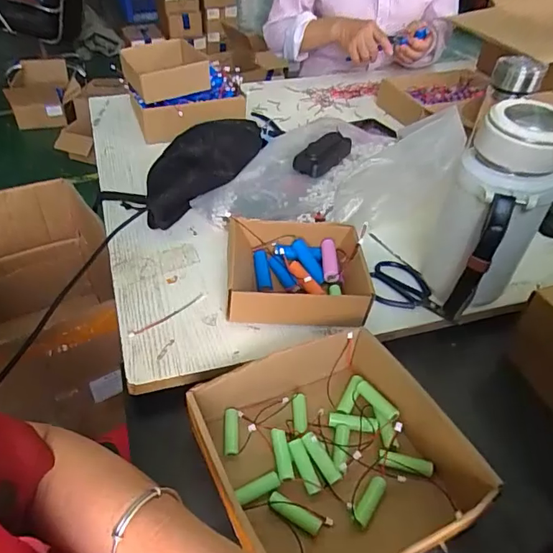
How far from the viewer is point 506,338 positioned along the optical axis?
56.7cm

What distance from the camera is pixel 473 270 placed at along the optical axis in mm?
519

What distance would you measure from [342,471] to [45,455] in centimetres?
26.1

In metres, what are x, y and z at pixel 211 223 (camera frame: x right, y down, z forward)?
(-0.098, -0.079, 0.688)

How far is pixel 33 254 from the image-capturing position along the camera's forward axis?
2.910ft

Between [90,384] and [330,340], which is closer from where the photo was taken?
[330,340]

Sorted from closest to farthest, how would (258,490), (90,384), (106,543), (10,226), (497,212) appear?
(106,543)
(258,490)
(497,212)
(90,384)
(10,226)

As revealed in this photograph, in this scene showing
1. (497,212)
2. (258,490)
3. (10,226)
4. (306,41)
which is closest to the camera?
(258,490)

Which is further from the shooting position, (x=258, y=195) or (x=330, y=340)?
(x=258, y=195)

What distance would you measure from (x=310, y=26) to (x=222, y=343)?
0.886m

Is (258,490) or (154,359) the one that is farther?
(154,359)

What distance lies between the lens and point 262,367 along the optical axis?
0.476 meters

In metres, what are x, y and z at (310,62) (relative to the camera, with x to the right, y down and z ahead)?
(0.086, -0.581, 1.302)

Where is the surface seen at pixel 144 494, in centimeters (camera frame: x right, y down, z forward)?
(-9.0, 14.8, 30.6)

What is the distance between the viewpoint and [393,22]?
119.4cm

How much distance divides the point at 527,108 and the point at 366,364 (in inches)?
11.89

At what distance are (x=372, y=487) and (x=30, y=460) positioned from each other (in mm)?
291

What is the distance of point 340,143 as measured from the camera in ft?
2.430

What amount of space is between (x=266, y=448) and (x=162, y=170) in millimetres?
420

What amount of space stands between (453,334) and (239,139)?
40.6cm

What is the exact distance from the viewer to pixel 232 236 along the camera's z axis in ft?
2.054

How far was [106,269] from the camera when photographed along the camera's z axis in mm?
988

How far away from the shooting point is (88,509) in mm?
299
